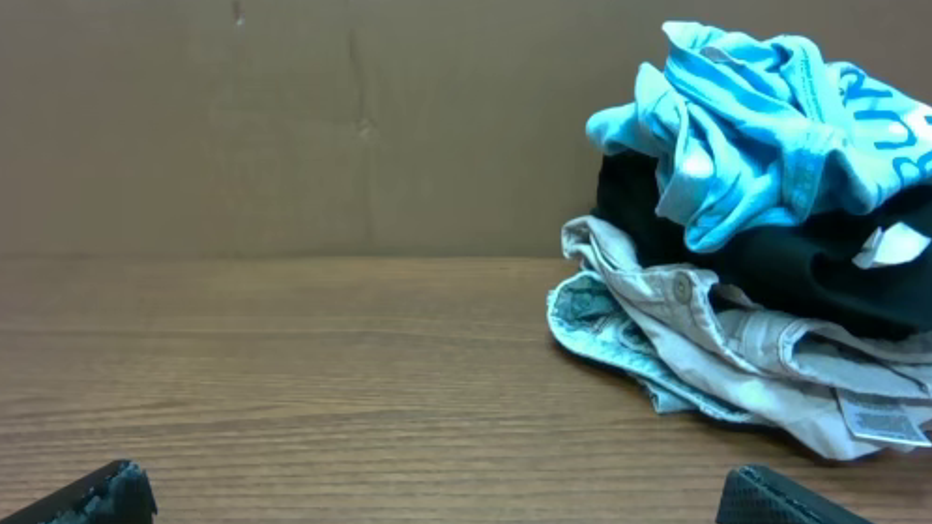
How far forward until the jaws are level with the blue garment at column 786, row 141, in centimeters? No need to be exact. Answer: 24 centimeters
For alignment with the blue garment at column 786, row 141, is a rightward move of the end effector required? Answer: yep
